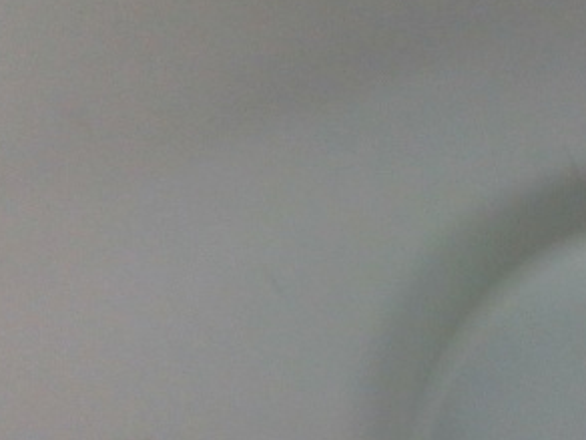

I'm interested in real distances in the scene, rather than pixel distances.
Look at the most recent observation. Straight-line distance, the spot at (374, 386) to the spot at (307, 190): 7.3 cm.
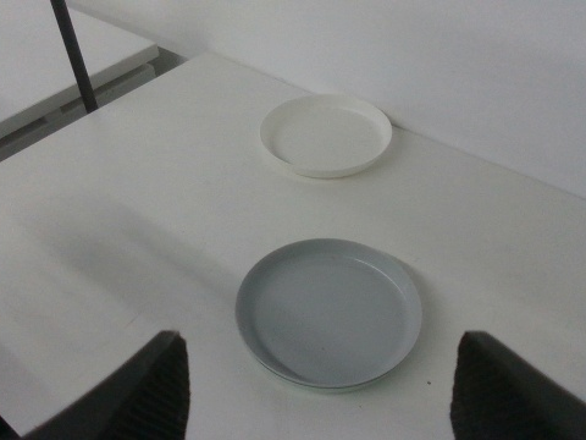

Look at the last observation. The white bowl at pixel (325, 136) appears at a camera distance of 76.9 cm.
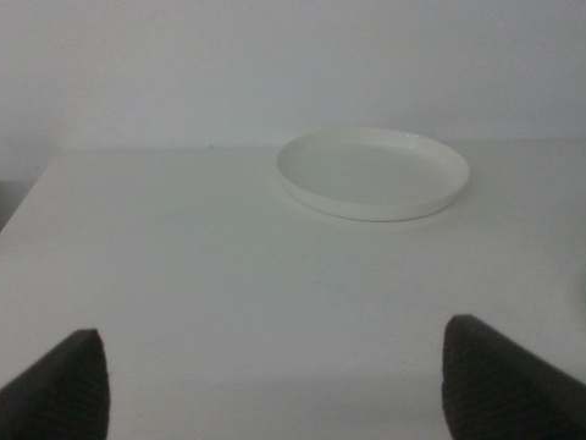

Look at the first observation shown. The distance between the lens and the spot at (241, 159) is 32.2 cm.
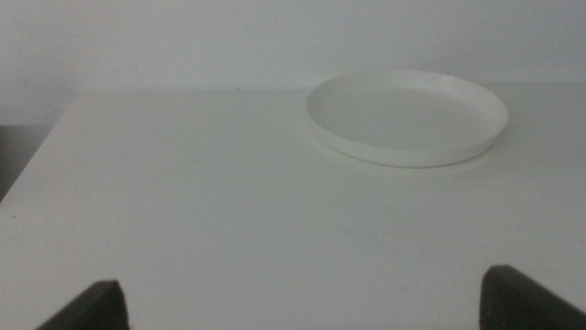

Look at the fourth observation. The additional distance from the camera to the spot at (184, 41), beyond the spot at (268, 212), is 17.9 cm.
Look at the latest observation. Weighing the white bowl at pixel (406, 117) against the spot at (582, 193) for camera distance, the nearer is the spot at (582, 193).
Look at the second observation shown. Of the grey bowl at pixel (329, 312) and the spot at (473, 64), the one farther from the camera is the spot at (473, 64).
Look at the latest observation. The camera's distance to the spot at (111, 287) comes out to 10.9 cm.
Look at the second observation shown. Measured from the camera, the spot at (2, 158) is 85.9 cm away.
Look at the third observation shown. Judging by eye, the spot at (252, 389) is 31.9 cm from the camera.
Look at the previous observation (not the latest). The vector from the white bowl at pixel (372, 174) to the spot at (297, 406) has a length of 30.8 cm.
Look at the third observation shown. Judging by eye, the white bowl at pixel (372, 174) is 56.5 cm from the camera.
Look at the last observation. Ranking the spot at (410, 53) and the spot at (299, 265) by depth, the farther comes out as the spot at (410, 53).
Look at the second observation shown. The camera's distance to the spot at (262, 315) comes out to 56.1 cm.
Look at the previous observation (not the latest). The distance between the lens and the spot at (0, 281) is 41.0 cm.
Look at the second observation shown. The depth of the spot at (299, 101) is 81.2 cm.
